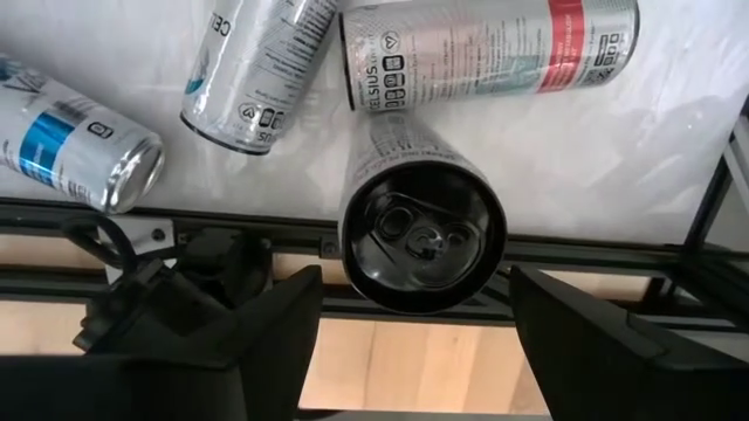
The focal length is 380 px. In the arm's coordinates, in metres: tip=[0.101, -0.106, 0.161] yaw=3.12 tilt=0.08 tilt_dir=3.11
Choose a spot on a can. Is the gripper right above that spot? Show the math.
Can: at (420, 234)
Where the gripper would land: (404, 254)
Error right in the image ≈ 0.005 m
Error up in the image ≈ 0.007 m
Image right, in the arm's axes = (cos(yaw), sin(yaw)) = (cos(3.12), sin(3.12)) = (-1.000, 0.022)
Image up, in the arm's axes = (-sin(yaw), cos(yaw)) = (-0.022, -1.000)
Move = error right × image right + error up × image up = 0.005 × (-1.000, 0.022) + 0.007 × (-0.022, -1.000) = (-0.005, -0.007) m
Goal = tip + move = (0.101, -0.106) + (-0.005, -0.007) = (0.096, -0.113) m
Length of the move = √((-0.005)² + (-0.007)²) = 0.009 m
Lined up (within 0.02 m)? 0.009 < 0.02, so yes
